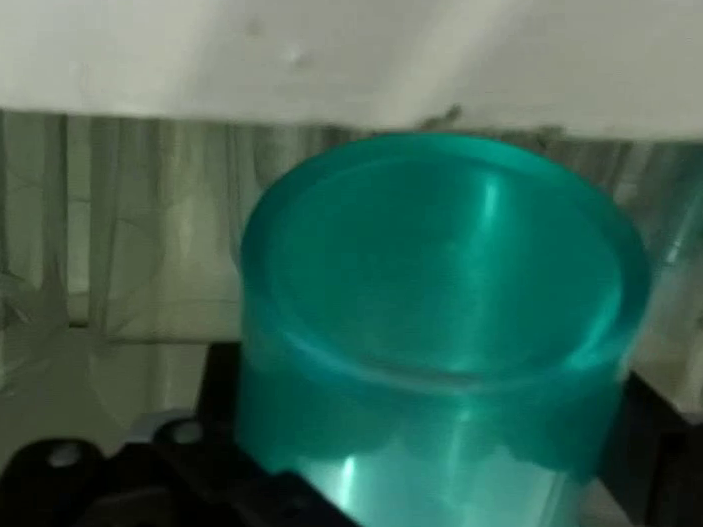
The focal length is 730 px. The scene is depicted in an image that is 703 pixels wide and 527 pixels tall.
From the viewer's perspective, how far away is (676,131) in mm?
100

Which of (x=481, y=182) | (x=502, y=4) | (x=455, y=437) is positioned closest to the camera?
(x=502, y=4)

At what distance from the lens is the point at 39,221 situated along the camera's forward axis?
0.26 meters

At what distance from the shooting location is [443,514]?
0.441 ft

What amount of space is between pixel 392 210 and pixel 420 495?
55 mm

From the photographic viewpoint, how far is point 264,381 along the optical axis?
13.4 cm

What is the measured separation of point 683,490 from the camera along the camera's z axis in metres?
0.10

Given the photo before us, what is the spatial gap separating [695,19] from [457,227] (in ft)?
0.20

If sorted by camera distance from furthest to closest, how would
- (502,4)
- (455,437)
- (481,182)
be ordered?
(481,182)
(455,437)
(502,4)

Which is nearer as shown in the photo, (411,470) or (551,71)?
(551,71)

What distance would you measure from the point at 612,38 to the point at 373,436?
7.2 cm

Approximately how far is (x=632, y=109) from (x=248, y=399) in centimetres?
8.3

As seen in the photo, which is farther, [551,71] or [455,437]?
[455,437]

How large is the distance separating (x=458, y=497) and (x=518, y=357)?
0.090 feet

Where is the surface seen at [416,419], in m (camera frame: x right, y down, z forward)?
(0.011, 0.026, 0.125)

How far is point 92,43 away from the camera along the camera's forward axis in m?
0.08

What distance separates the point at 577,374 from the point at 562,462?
19mm

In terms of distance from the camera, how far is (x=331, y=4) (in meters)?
0.09

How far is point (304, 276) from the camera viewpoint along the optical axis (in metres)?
0.14

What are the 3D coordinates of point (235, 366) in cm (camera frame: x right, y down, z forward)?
(-2.3, 2.1, 14.4)

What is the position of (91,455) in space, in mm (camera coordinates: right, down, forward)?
(-40, 29, 107)

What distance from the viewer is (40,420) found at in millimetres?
386
